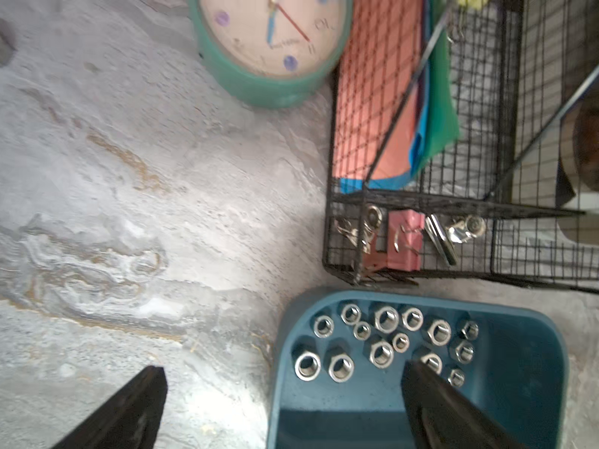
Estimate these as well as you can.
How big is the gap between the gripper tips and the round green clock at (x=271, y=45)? 20.3 cm.
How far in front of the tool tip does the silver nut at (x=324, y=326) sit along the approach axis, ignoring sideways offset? 10.4 cm.
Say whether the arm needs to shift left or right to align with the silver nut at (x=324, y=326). Right.
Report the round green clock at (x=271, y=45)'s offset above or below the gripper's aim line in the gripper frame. Up: 11.8 cm.
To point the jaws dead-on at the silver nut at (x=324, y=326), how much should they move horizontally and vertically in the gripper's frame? Right: 3.7 cm, then down: 8.8 cm.
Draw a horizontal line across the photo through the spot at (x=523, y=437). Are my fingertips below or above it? Above.
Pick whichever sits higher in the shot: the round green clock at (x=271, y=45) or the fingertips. The round green clock at (x=271, y=45).
